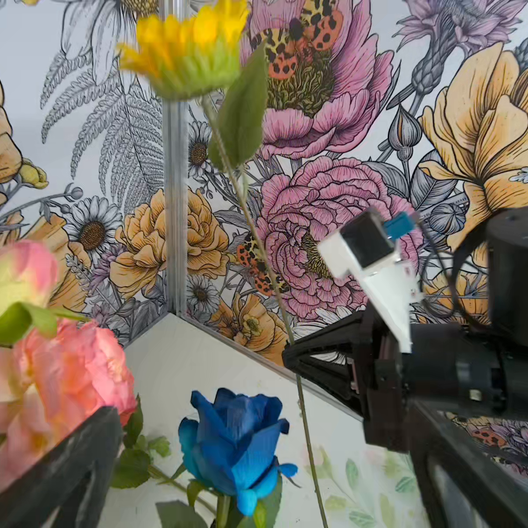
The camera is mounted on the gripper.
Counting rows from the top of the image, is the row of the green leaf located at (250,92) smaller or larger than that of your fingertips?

smaller

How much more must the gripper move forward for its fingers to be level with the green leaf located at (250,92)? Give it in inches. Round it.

6

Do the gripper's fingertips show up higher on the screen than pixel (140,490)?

yes

